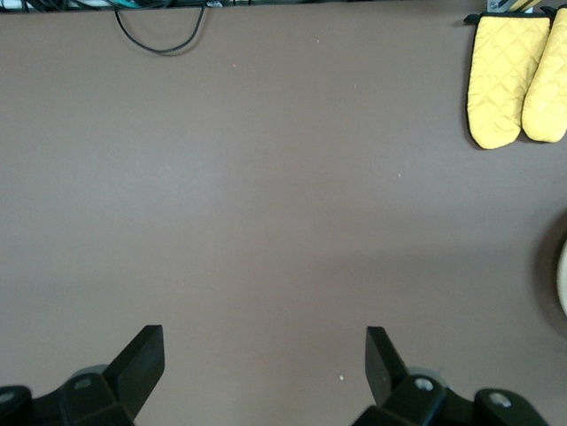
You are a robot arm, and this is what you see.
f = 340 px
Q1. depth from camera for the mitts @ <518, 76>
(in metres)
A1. 0.611 m from the camera.

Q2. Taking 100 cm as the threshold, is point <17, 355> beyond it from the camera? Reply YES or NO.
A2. NO

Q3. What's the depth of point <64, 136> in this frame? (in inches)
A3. It's 24.1 in away.

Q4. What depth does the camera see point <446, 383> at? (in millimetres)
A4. Roughly 652 mm from the viewpoint.

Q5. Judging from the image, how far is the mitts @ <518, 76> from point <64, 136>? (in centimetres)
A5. They're about 82.3 cm apart.

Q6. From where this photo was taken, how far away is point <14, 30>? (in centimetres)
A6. About 59.9 cm.

